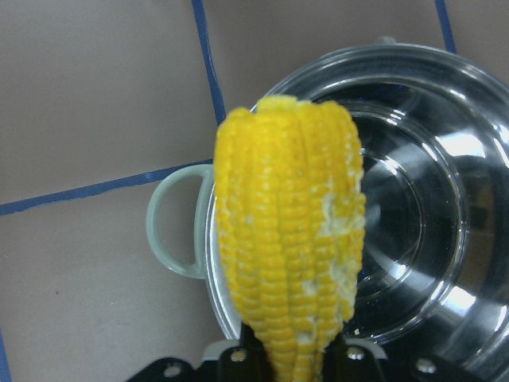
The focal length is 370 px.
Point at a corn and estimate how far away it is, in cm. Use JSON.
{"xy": [290, 199], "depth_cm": 10.3}
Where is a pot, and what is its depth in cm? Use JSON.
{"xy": [430, 113], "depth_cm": 27.4}
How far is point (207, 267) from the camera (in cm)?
22.8
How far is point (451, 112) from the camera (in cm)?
26.2
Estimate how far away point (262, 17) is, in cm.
36.4
